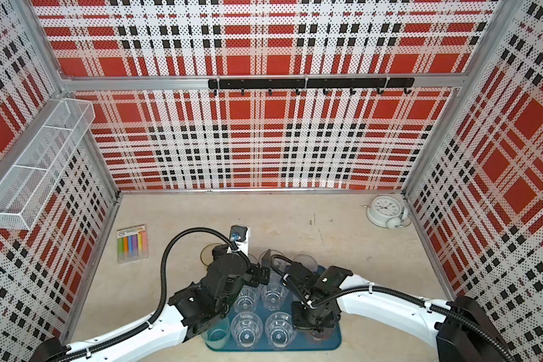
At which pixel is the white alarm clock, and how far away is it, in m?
(384, 211), 1.113 m
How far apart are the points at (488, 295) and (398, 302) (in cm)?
56.2
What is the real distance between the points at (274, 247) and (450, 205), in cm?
59.6
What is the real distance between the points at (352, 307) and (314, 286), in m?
0.082
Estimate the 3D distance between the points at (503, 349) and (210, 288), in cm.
44.0
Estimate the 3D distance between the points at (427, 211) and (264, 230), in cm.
61.7
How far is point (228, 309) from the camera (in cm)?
61.1
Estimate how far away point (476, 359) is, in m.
0.430
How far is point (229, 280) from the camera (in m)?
0.565
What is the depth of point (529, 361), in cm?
73.9
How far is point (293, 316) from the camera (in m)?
0.744
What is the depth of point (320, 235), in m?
1.095
